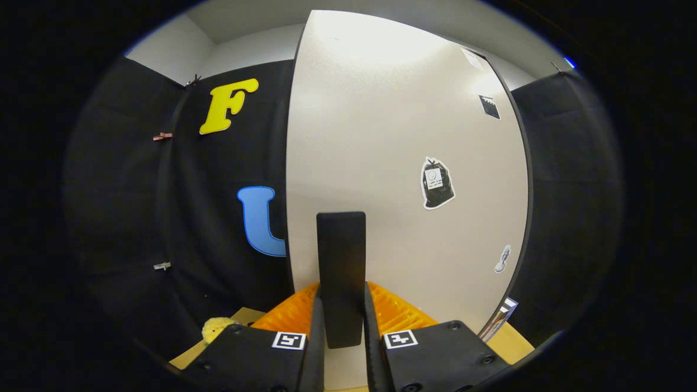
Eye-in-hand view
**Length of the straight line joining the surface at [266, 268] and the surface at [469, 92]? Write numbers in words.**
eight hundred nine millimetres

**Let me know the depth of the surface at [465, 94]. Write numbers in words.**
one hundred ninety-one millimetres

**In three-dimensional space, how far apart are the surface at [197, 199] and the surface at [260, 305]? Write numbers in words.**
five hundred seventy-three millimetres

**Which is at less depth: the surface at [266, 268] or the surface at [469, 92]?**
the surface at [469, 92]

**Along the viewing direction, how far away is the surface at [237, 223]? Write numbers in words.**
six hundred forty-seven millimetres

